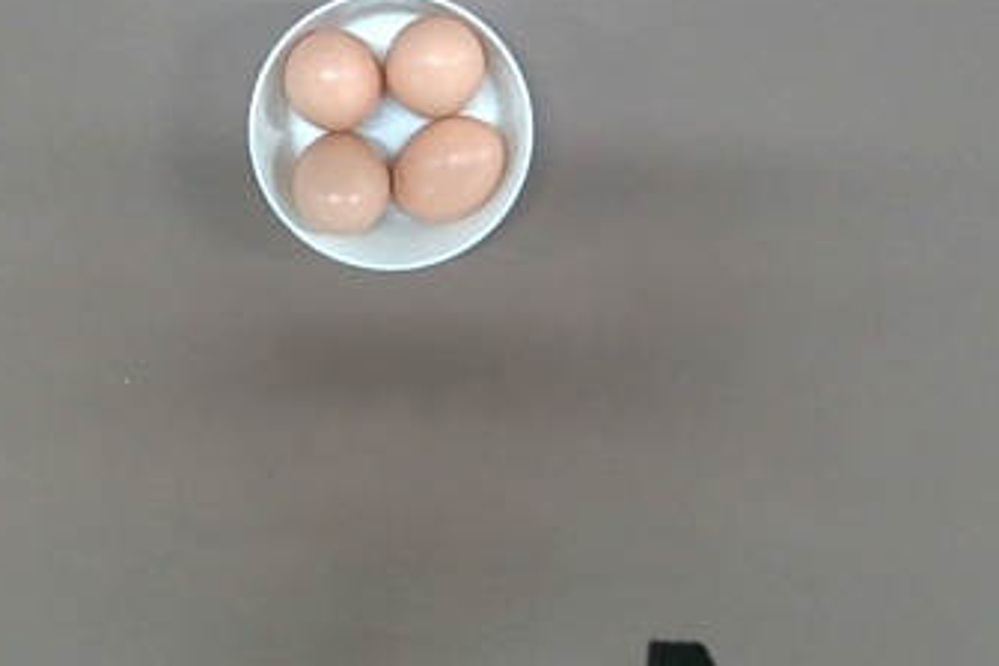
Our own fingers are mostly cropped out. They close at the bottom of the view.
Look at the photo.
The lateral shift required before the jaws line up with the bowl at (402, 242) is 1.8 cm to the right.
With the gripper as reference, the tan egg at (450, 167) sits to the right.
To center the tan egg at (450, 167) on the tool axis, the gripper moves 3.8 cm to the right and 5.4 cm up.
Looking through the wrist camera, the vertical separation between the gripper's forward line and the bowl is 2.1 cm up.
